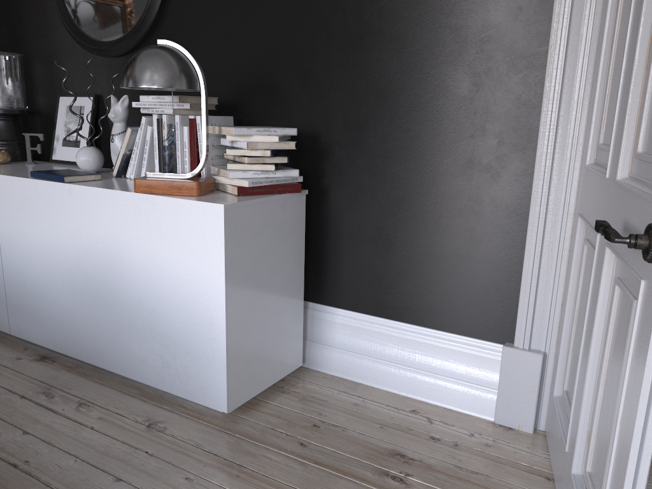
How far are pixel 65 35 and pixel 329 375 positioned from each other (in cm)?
246

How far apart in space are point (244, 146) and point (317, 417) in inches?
45.0

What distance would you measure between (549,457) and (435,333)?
64 centimetres

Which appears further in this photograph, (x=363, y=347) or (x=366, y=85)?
(x=363, y=347)

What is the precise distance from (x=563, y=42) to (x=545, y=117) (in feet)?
0.83

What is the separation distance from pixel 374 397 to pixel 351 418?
0.70 ft

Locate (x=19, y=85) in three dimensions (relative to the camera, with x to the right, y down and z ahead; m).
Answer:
(-1.82, -1.01, 3.35)

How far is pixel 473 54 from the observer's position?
2.13m

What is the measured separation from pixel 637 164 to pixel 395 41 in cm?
122

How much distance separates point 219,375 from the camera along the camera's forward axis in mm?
2226

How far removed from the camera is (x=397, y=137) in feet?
7.71

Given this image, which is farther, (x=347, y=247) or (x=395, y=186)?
(x=347, y=247)

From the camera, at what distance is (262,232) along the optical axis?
7.44 feet

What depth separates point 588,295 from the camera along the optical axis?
1734 mm

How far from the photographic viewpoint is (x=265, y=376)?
8.01 ft

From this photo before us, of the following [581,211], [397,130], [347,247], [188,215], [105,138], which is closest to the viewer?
[581,211]

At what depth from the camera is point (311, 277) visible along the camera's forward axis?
2708 millimetres

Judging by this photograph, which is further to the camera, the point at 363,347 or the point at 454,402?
the point at 363,347

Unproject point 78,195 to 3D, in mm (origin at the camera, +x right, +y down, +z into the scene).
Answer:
(-1075, -261, 2453)

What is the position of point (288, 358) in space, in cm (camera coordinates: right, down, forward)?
(-17, 47, 259)

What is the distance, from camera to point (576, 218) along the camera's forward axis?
200 centimetres

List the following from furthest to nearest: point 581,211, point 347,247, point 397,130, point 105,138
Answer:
point 105,138, point 347,247, point 397,130, point 581,211

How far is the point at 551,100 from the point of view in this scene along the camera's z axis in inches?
78.5
